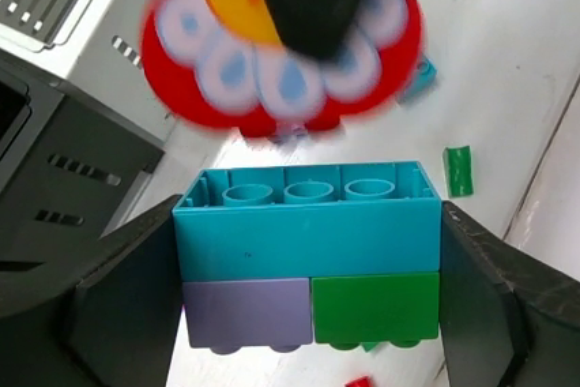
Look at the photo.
Q1. What is the distance between the light blue lego at (x=338, y=220) and the green brick at (x=362, y=308), measured point to point (inches)? Digits only.
A1. 1

Q2. Check which is bigger: the green brick at (x=362, y=308) or the light blue lego at (x=338, y=220).
A2. light blue lego

Q3. What's the depth of the lilac brick at (x=233, y=315) in this frame (inches)? Digits only.
A3. 5

